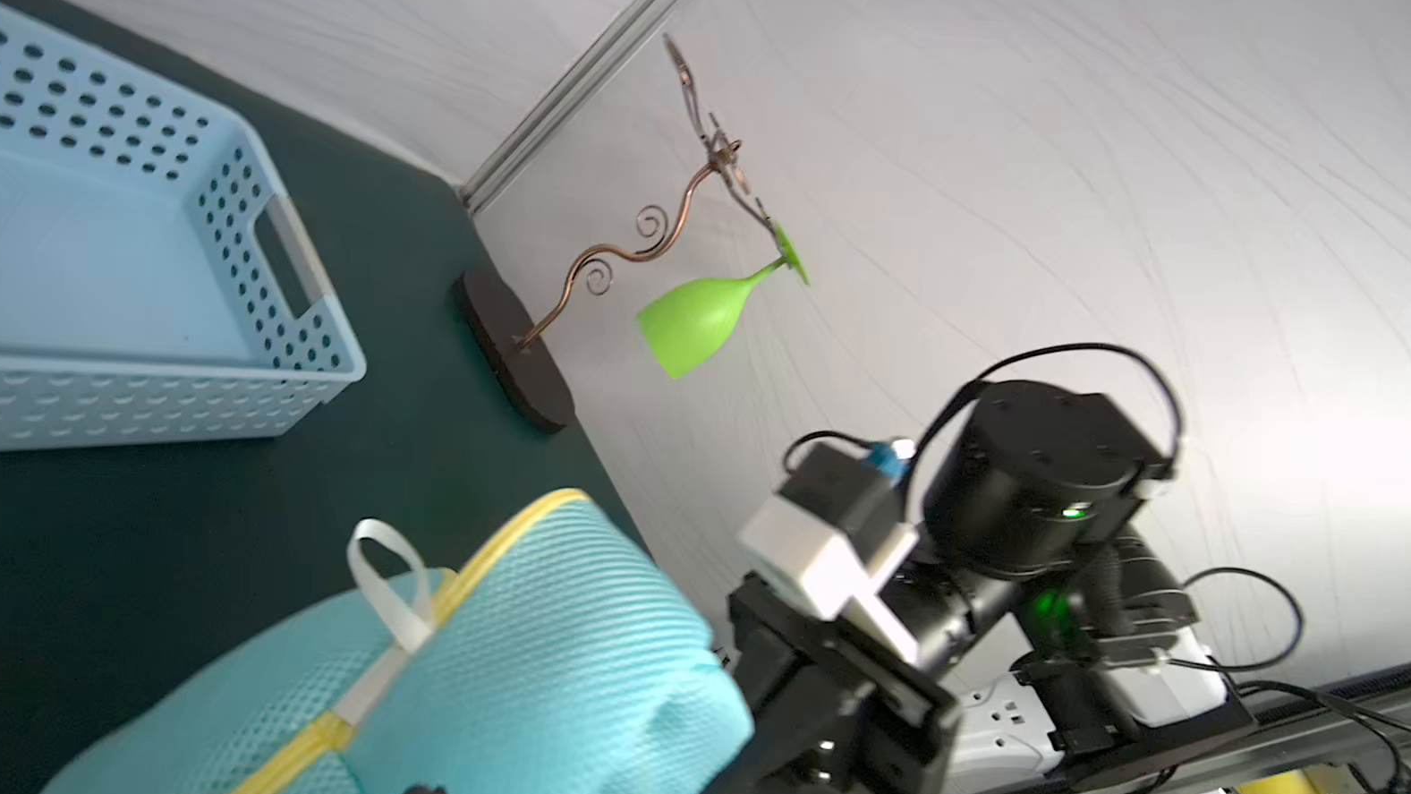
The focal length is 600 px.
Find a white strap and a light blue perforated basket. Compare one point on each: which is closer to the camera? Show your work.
White strap: at (408, 620), depth: about 18.1 cm
Light blue perforated basket: at (50, 273), depth: about 34.4 cm
Depths: 18.1 < 34.4
Answer: white strap
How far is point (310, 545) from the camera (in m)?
0.400
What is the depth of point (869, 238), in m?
0.712
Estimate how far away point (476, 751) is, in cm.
16.7
